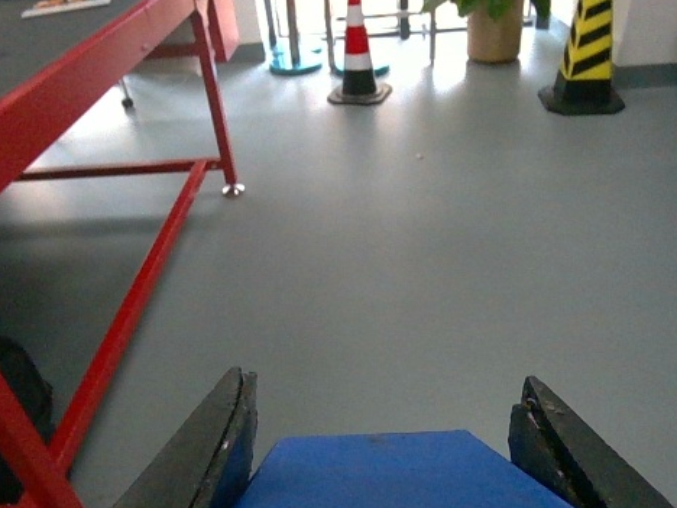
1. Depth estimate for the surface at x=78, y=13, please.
53.9 inches
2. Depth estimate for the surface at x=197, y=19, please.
72.8 inches
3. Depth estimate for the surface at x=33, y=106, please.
36.6 inches
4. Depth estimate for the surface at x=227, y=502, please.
3.1 inches
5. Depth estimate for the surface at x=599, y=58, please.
102.4 inches
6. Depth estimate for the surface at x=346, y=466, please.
3.6 inches
